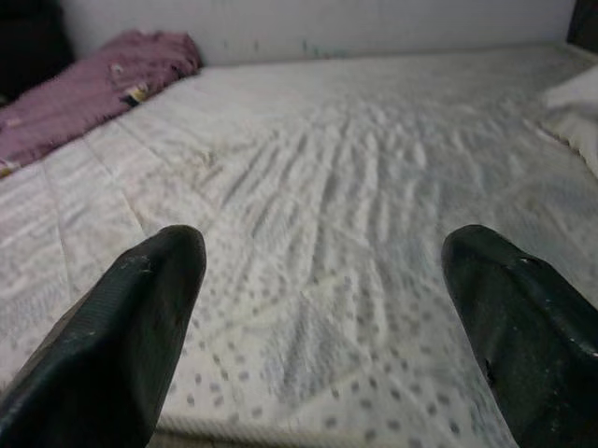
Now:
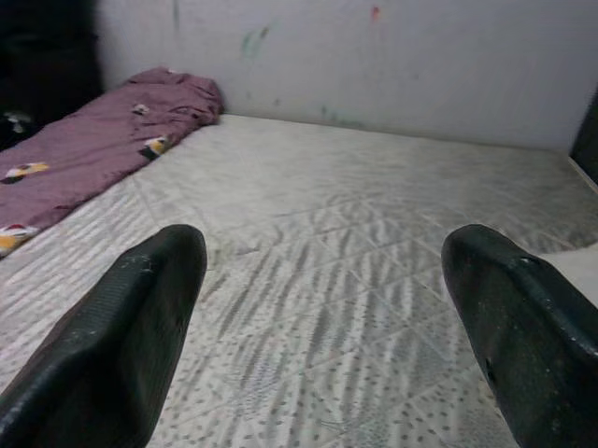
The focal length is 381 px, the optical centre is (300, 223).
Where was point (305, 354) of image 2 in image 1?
[318, 205]
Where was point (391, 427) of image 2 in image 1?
[425, 243]
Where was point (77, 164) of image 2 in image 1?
[55, 115]
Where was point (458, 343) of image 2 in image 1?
[483, 177]
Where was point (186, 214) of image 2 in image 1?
[174, 133]
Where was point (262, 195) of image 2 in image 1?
[251, 112]
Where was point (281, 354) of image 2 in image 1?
[292, 209]
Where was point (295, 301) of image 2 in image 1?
[300, 172]
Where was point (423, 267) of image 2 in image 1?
[432, 133]
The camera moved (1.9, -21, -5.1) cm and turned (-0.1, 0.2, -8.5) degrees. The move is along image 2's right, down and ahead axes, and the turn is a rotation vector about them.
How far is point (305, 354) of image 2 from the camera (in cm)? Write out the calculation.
Match in image 1: (318, 205)
Lens distortion: small
Corrected for the turn = (318, 205) rotated by (0.1, -0.2, 8.5) degrees = (319, 207)
Shift in y = 207 - 354 = -147 px
Pixels from centre = 207 - 223 = -16 px
Depth = (focal length × move down - pixels from centre × move ahead) / shift = (381 × (-21) - (-16) × (-5.1)) / (-147) = (-8001 - 81.6) / (-147) = -8082.6 / (-147) = 55.0 cm
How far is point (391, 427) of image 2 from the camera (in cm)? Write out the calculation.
Match in image 1: (425, 243)
Lens distortion: small
Corrected for the turn = (425, 243) rotated by (0.1, -0.2, 8.5) degrees = (419, 260)
Shift in y = 260 - 427 = -167 px
Pixels from centre = 260 - 223 = 37 px
Depth = (focal length × move down - pixels from centre × move ahead) / shift = (381 × (-21) - 37 × (-5.1)) / (-167) = (-8001 - (-188.7)) / (-167) = -7812.3 / (-167) = 46.8 cm
